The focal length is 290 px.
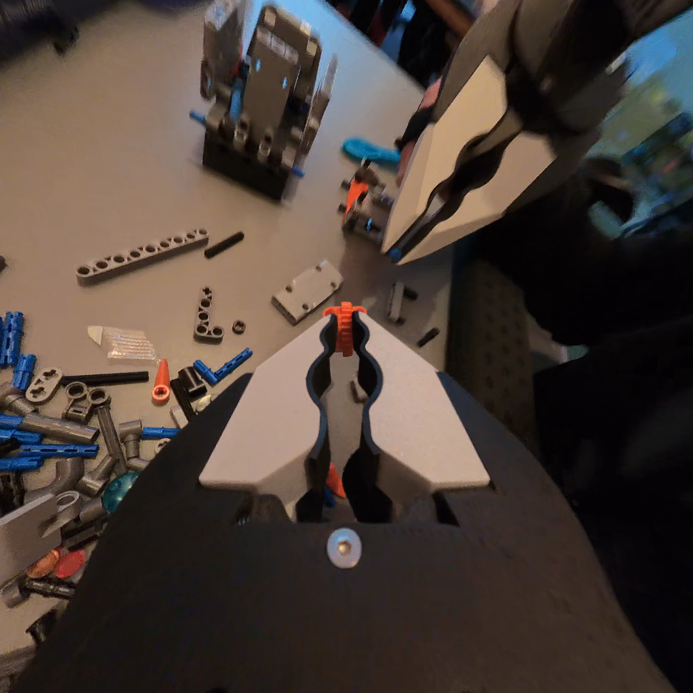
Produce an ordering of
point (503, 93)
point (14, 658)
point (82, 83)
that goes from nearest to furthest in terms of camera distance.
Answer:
point (14, 658)
point (503, 93)
point (82, 83)

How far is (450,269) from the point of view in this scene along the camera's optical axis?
0.310m

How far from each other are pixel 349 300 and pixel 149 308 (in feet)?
0.427

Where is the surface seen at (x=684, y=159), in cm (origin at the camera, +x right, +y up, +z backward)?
(326.2, 180.1, -280.3)

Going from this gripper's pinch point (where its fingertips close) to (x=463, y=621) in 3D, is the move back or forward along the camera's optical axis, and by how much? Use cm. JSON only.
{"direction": "back", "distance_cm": 11.0}

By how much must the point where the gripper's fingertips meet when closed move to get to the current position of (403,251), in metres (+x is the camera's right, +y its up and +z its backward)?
(0.031, 0.037, -0.007)

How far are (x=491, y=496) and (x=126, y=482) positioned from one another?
14.4 cm

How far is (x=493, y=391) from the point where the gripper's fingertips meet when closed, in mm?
156

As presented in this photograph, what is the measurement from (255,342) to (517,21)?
0.209 metres

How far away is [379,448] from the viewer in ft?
0.230

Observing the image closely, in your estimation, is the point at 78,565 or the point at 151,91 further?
the point at 151,91

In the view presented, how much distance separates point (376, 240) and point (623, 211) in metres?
0.426

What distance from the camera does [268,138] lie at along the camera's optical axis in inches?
7.80

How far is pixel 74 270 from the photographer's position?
147mm

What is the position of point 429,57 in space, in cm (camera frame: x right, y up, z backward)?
(37.4, 129.7, -130.6)

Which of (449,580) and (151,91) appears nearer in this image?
(449,580)

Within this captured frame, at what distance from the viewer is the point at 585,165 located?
43.7 centimetres

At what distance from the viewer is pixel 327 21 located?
38.7 cm

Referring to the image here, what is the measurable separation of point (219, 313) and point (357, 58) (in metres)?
0.436

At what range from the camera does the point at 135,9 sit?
232 millimetres

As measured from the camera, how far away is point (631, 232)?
2.822 metres

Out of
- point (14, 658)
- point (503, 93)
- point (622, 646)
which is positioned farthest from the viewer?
point (503, 93)

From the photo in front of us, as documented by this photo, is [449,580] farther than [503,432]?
No

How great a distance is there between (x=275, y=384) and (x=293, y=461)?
0.029 m

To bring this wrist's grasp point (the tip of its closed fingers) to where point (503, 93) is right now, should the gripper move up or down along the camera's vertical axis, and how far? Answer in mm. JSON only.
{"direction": "up", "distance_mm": 113}

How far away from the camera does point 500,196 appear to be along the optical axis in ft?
0.516

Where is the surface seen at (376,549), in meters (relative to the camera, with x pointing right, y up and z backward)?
(0.005, -0.034, -0.049)
